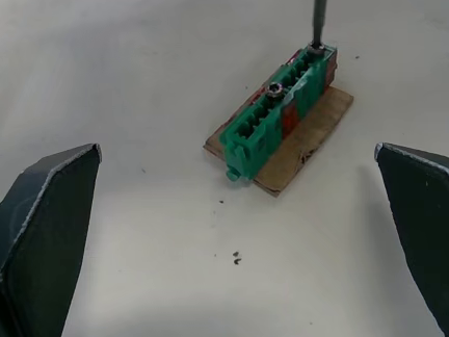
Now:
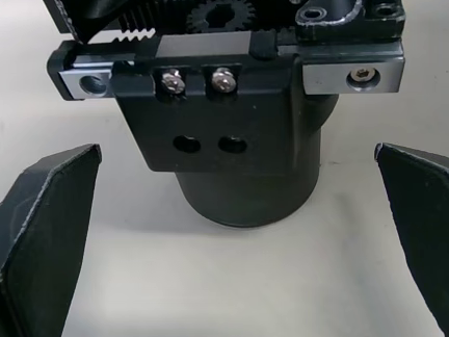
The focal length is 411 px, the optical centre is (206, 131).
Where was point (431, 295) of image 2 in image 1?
on the gripper
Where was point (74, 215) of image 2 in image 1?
on the gripper
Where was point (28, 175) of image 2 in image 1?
on the gripper
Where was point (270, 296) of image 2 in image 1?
out of view
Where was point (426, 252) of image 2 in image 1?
on the gripper
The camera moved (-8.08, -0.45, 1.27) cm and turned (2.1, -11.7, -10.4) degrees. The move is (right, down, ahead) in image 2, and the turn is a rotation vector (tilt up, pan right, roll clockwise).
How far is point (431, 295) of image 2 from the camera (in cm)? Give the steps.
Same point in image 1: it moves with the camera, so can't triangulate
Depth by eye ≈ 8.0 cm
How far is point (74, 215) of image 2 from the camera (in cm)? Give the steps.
Same point in image 1: it moves with the camera, so can't triangulate
Depth by eye ≈ 8.6 cm
